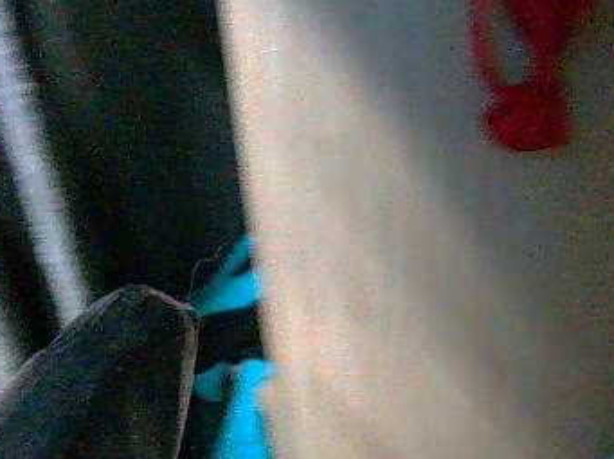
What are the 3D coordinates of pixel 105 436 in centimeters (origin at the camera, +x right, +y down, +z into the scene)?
(-1.9, 1.9, 6.9)

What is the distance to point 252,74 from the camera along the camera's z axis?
33.8cm

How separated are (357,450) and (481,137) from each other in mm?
203

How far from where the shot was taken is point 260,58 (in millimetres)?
336

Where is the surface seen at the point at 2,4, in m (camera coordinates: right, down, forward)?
(-0.101, -0.075, 0.263)

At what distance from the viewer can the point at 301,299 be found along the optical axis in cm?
39.1

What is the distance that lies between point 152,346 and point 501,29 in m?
0.328

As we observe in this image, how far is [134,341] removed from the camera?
0.079 m

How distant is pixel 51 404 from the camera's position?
67mm

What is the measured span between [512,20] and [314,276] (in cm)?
16.4

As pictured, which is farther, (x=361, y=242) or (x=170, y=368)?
(x=361, y=242)

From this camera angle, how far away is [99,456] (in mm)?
68

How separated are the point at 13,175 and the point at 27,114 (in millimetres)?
23

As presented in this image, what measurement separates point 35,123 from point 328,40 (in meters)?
0.134

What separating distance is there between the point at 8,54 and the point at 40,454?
9.24 inches

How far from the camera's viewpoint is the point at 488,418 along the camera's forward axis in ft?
1.594

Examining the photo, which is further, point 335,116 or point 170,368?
point 335,116

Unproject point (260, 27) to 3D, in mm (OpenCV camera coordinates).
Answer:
(-19, -87, 331)

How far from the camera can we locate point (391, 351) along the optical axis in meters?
0.424

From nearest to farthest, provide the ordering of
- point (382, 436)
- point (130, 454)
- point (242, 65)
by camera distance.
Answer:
point (130, 454) → point (242, 65) → point (382, 436)

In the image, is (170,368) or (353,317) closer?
(170,368)

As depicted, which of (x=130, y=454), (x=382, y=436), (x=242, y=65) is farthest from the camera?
(x=382, y=436)

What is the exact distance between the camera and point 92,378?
7.1 centimetres
